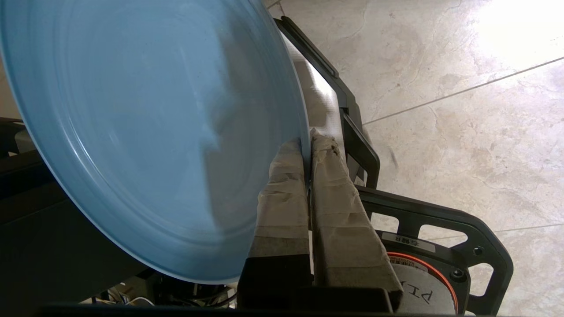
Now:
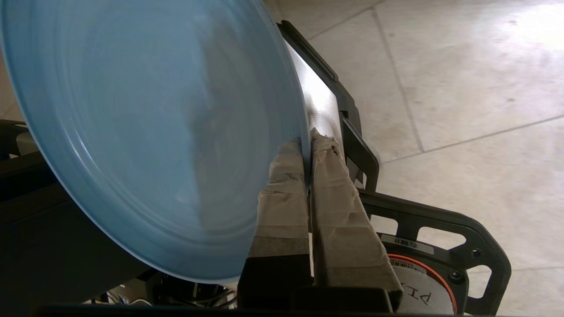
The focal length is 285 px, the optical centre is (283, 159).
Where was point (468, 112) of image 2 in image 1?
[364, 100]
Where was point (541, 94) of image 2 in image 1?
[421, 84]
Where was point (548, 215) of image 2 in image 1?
[442, 195]
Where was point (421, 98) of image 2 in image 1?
hidden
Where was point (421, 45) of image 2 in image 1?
[319, 39]
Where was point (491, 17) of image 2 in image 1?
[372, 14]
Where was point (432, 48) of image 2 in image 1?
[328, 42]
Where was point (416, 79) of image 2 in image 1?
hidden
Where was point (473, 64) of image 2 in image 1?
[363, 57]
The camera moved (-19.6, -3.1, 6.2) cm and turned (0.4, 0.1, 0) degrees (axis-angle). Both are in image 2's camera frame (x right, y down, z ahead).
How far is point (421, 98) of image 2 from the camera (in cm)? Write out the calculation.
Match in image 1: hidden, so can't triangulate
Estimated depth ≈ 59.1 cm
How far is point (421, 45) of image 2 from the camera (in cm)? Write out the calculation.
Match in image 1: (319, 39)
Lens distortion: small
Corrected for the turn = (319, 39) rotated by (-0.4, -0.1, 0) degrees = (318, 41)
Parallax in x = 318 − 421 = -103 px
Pixels from centre = 318 − 283 = 35 px
Depth = (focal length × move right − pixels from centre × move ahead) ÷ parallax = (285 × (-19.6) − 35 × 6.2) ÷ (-103) = (-5586 − 217) ÷ (-103) = -5803 ÷ (-103) = 56.3 cm
